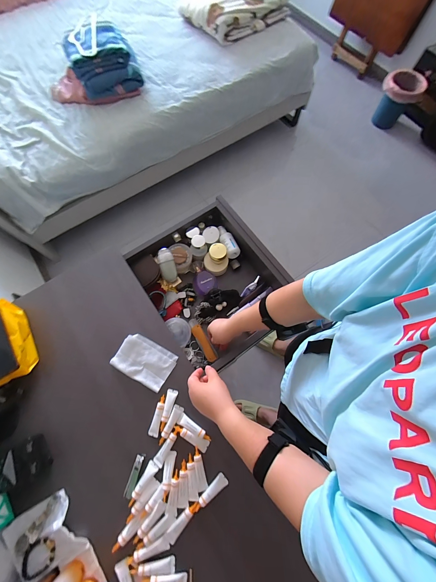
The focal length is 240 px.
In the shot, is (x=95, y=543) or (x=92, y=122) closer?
(x=95, y=543)

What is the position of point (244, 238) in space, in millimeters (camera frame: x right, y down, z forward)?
(82, -161, 727)

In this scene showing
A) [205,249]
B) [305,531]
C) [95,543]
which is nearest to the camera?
[305,531]

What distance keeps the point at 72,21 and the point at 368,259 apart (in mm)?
2494

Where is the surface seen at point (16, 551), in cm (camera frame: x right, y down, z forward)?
(-38.9, 50.2, 45.9)

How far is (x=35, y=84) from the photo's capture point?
133.9 centimetres

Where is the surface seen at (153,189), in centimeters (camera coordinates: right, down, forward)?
(-42.5, -66.8, 157.3)

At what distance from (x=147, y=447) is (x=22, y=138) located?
1497 mm

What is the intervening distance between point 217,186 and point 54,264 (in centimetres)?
128.4

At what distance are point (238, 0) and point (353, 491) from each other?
2.302m

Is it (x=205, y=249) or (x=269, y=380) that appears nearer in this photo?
(x=205, y=249)

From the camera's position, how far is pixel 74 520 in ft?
1.556

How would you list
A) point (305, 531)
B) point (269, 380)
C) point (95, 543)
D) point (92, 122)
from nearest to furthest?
point (305, 531)
point (95, 543)
point (92, 122)
point (269, 380)

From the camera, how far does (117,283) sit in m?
0.641

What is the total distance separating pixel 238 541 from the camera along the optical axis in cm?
48.1

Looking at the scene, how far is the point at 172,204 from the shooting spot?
173.8 cm

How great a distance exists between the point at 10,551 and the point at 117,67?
169.6cm

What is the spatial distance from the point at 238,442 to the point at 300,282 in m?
0.293

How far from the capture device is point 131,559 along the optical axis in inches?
17.98

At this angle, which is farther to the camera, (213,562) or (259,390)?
(259,390)

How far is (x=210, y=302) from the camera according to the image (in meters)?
0.702

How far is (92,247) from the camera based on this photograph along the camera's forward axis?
1.611m

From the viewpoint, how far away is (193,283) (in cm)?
75.6
